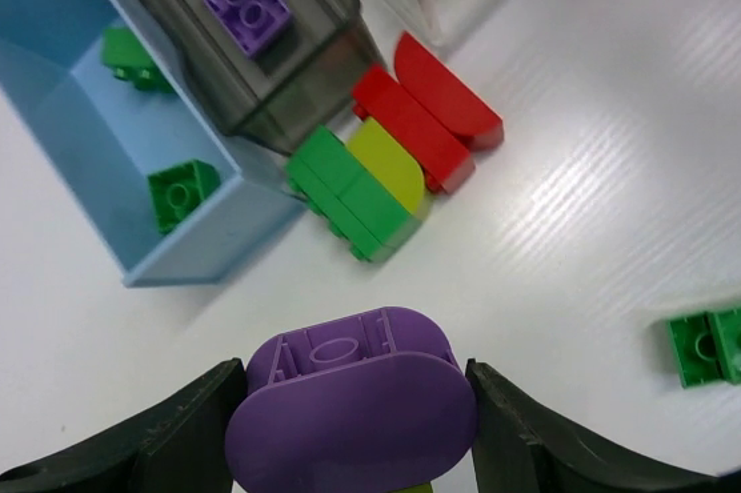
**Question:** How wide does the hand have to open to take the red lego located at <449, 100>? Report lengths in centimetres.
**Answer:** roughly 1.9 cm

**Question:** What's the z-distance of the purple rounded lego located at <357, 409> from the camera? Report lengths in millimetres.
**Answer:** roughly 119 mm

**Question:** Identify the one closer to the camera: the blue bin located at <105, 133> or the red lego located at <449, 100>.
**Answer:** the red lego

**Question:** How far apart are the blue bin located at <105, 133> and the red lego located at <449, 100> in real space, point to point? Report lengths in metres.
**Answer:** roughly 0.204 m

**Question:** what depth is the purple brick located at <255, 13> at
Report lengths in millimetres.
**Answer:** roughly 266 mm

